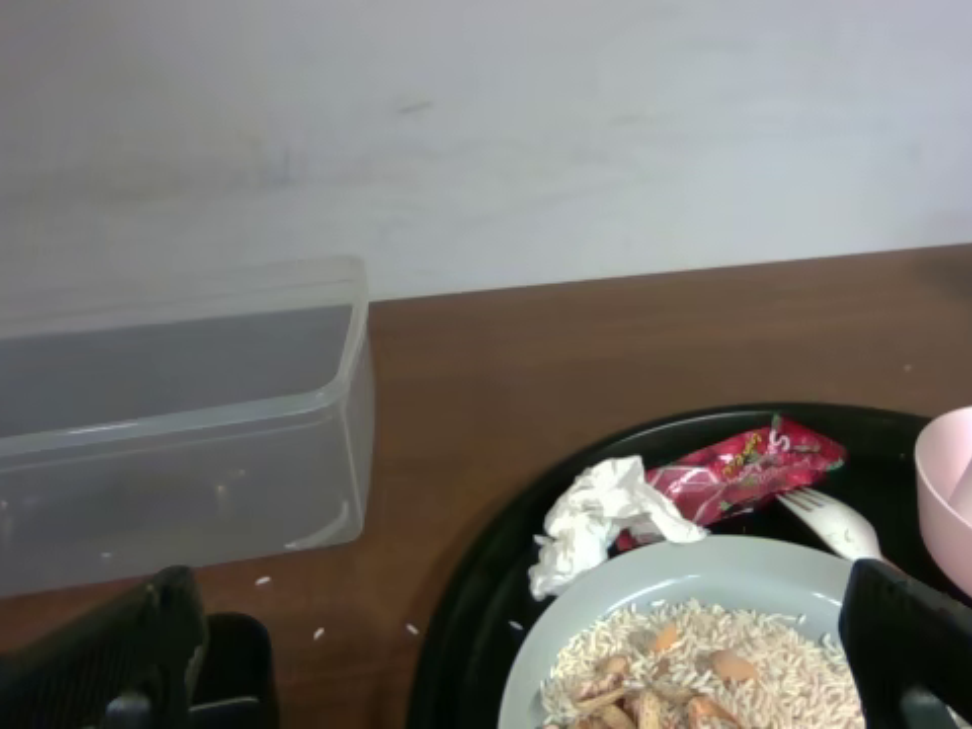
In the camera's view, which way, left or right, should the white fork at <831, 517> be pushed to move it toward the gripper?
Options: right | left
left
Which vertical edge of the frame is not the closest one to the white fork at <831, 517>, right or left?
Options: left | right
left
